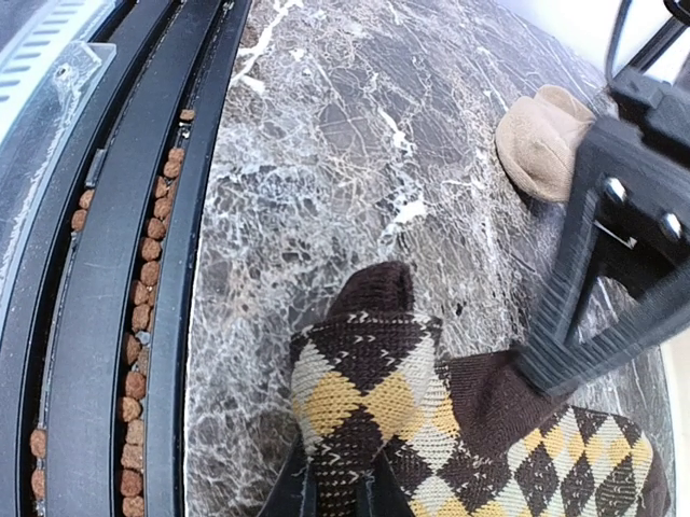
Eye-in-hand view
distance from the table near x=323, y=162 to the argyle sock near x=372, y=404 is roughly 10.4cm
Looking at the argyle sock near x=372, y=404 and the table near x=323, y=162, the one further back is the table.
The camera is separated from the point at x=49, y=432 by 7.3cm.
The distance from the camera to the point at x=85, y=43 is 12.8cm.
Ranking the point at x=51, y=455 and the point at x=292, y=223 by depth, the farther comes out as the point at x=292, y=223.
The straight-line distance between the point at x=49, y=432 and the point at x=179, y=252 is 6.9cm.
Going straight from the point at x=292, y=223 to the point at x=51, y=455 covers 10.9cm.
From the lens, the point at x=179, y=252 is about 11.1cm away.
